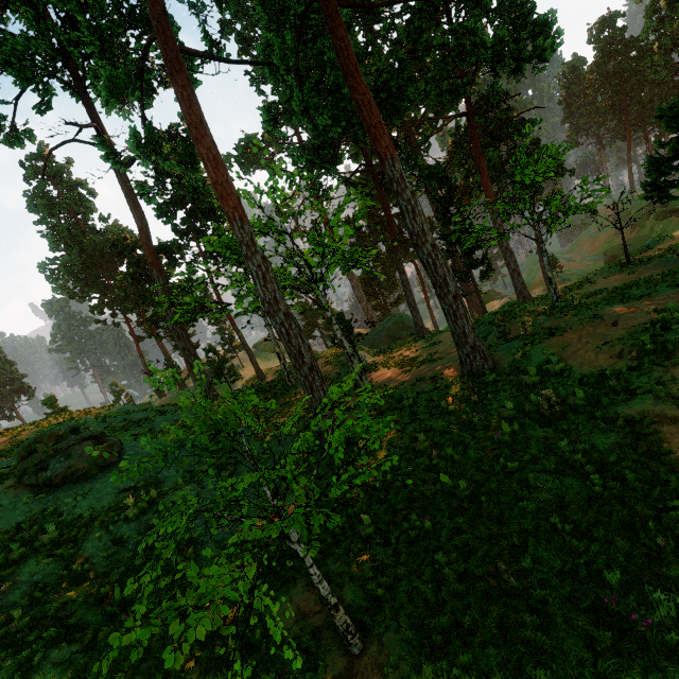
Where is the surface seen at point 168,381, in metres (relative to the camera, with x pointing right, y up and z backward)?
(-2.57, -0.63, -5.09)

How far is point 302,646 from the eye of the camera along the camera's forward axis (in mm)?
6031

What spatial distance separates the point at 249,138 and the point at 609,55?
206 feet

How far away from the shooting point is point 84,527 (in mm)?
10062

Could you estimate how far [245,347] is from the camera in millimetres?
33188

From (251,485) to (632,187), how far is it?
3354 inches

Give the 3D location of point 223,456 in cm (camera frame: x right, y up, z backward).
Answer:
(-175, -176, -511)

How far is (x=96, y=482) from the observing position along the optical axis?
11641 millimetres

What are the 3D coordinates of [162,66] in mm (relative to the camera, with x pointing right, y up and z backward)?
(-6923, 10706, -13305)

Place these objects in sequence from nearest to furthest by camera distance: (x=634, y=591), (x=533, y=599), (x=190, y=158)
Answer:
(x=634, y=591)
(x=533, y=599)
(x=190, y=158)

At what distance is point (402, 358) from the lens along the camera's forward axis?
22.4 metres

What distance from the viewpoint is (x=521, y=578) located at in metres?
5.65

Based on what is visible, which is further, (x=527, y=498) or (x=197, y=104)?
(x=197, y=104)

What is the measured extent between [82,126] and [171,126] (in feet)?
49.9

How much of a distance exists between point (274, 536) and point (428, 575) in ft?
11.6

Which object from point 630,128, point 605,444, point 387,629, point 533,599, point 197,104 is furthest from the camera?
point 630,128

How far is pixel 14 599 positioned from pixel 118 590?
295 cm

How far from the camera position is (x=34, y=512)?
1078 cm

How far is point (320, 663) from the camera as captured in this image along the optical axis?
5691 mm

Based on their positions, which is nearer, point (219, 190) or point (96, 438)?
point (219, 190)

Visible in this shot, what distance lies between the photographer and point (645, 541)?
17.6 feet

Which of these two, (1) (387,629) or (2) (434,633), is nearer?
(2) (434,633)

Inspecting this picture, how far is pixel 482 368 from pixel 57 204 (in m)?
64.2
